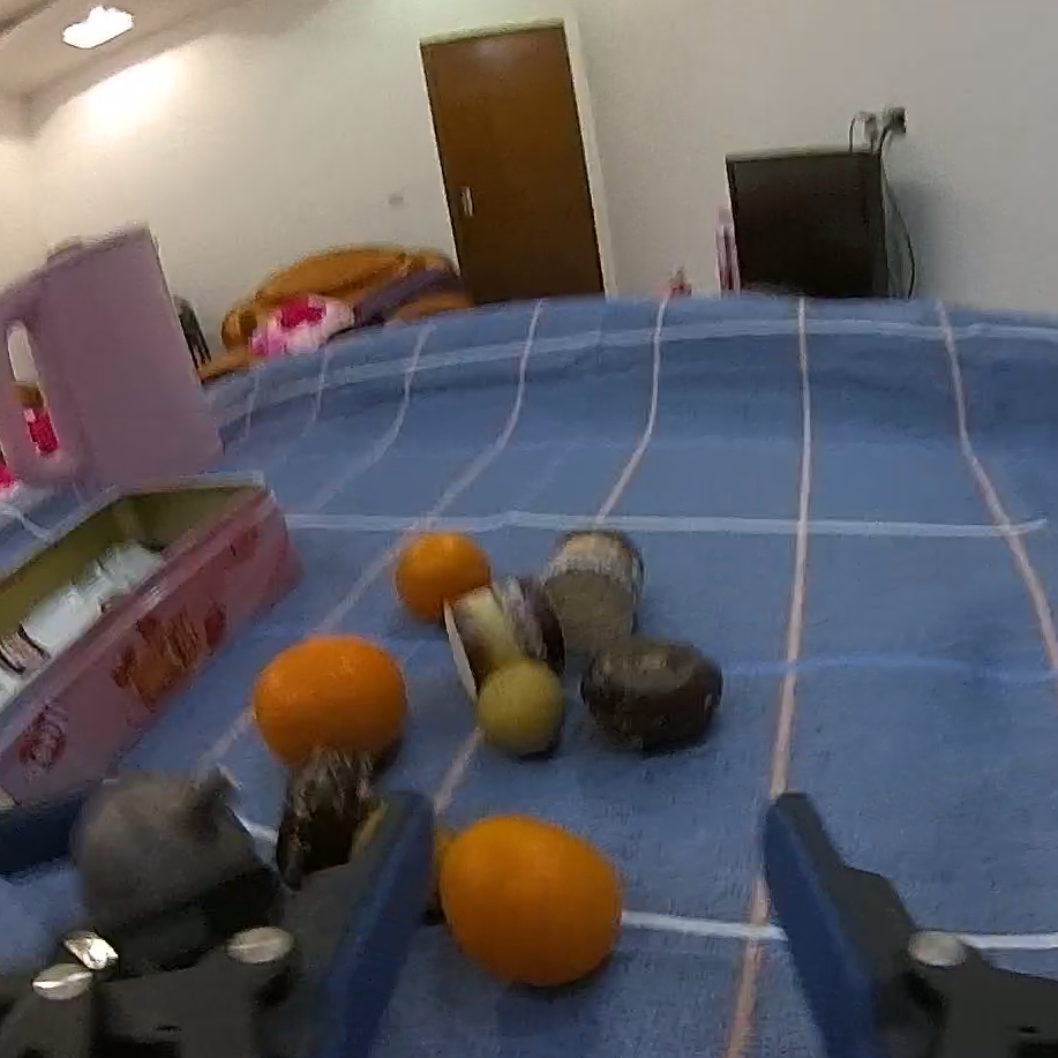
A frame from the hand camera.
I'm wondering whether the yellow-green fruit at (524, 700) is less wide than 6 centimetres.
Yes.
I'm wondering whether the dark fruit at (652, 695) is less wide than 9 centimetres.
Yes.
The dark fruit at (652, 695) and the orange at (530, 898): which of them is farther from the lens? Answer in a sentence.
Seen from the camera, of the dark fruit at (652, 695) and the orange at (530, 898) the further one is the dark fruit.
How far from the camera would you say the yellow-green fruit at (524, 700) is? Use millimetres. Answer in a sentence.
Looking through the camera, the yellow-green fruit at (524, 700) is about 192 millimetres away.
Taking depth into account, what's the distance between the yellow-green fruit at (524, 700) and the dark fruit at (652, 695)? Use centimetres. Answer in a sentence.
From the yellow-green fruit at (524, 700) to the dark fruit at (652, 695) it is 3.5 centimetres.
